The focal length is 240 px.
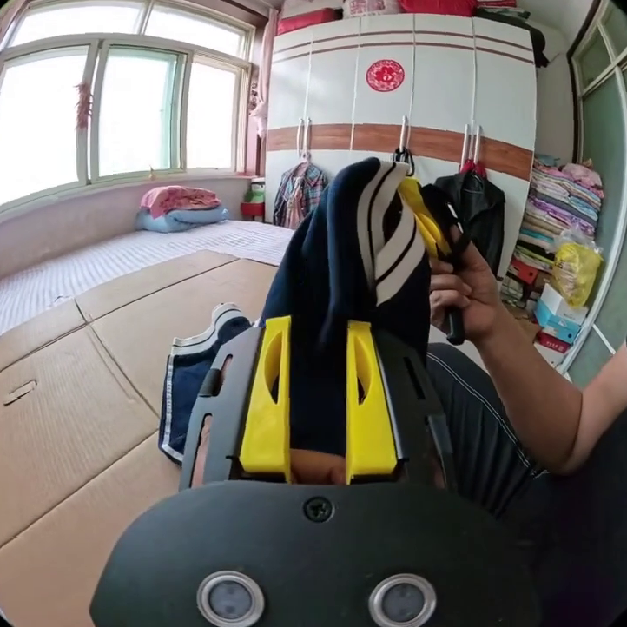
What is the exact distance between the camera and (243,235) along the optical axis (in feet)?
5.439

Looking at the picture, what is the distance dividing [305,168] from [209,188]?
111.2 cm

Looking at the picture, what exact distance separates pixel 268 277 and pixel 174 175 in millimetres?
2195

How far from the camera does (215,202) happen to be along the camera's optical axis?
205.0cm

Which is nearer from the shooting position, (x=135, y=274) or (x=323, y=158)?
(x=135, y=274)

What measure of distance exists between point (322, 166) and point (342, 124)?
488 millimetres

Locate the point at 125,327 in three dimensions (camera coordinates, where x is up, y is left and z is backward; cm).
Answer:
(-3.9, 56.0, -59.8)

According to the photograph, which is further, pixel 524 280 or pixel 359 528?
pixel 524 280

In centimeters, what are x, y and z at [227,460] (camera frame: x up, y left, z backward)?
(-4.2, 2.5, -6.0)

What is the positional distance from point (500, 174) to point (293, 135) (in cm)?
212.5

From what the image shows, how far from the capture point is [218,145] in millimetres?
2653

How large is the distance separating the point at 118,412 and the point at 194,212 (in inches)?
76.64

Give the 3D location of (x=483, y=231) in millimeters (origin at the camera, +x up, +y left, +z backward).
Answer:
(662, -1355, -1613)

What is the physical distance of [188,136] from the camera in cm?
223.0

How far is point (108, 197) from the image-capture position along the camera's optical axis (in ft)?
5.141

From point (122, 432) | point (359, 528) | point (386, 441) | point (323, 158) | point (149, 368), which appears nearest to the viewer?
point (359, 528)

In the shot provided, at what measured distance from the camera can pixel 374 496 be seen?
0.047m

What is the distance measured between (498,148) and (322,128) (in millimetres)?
1703

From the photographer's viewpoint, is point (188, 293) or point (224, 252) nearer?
point (188, 293)

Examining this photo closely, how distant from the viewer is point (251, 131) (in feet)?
8.807

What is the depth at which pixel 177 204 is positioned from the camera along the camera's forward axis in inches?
68.71

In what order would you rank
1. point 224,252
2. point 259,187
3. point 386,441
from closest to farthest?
point 386,441, point 224,252, point 259,187

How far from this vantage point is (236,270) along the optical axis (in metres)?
1.005
